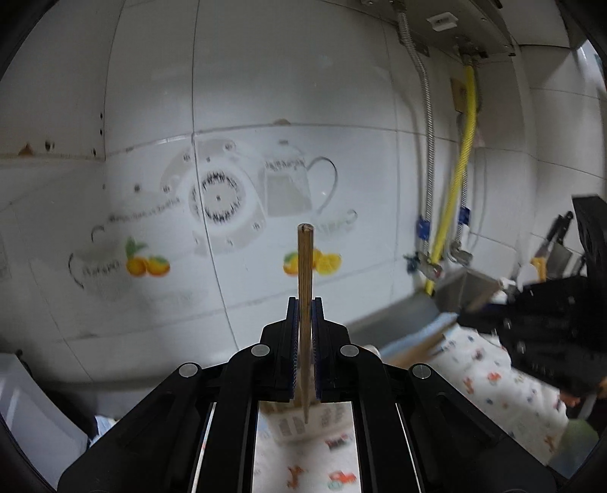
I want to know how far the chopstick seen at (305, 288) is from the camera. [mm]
Close to 112 millimetres.
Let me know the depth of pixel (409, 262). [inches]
18.2 inches or so.
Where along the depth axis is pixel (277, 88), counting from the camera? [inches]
Its depth is about 10.3 inches.
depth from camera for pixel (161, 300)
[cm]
About 28.0 centimetres from the camera.
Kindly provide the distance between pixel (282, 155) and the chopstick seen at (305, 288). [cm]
They're about 23.4 centimetres apart.
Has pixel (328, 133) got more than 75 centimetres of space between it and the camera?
no
